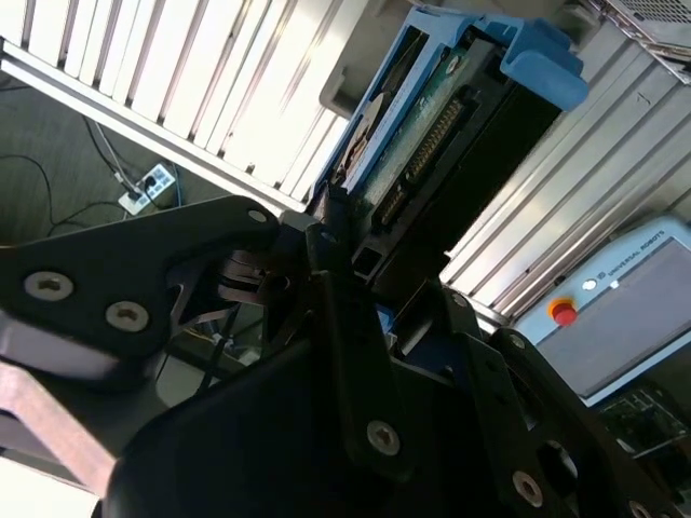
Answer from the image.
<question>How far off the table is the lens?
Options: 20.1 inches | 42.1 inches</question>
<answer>20.1 inches</answer>
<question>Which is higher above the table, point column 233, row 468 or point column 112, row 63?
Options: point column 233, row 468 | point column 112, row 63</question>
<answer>point column 233, row 468</answer>
